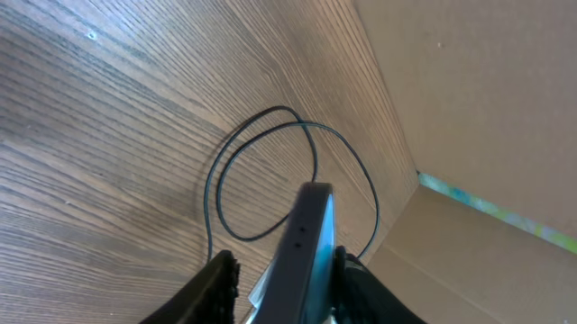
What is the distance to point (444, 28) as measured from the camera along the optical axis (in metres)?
0.368

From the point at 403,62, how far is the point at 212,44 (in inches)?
12.32

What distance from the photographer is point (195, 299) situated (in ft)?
0.207

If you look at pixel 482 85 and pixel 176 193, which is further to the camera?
pixel 482 85

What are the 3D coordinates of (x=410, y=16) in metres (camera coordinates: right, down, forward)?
(0.161, -0.194, 0.386)

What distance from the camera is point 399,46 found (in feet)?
1.457

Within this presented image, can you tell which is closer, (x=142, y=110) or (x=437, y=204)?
(x=142, y=110)

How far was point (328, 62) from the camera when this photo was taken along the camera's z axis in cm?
43.0

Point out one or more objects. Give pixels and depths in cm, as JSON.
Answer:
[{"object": "phone", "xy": [306, 235], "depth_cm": 7.3}, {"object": "cardboard wall", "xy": [469, 107], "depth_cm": 46.4}]

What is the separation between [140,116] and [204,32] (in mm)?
106

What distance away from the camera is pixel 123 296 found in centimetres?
34.8

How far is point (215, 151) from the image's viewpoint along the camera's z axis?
1.176 ft

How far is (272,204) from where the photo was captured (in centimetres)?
46.3

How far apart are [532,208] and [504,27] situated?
0.461m

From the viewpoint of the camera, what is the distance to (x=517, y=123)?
16.94 inches

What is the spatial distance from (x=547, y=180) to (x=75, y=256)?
2.282ft

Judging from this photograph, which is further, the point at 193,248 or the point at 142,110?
the point at 193,248

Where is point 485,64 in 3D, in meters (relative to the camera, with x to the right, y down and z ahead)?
(0.254, -0.128, 0.376)
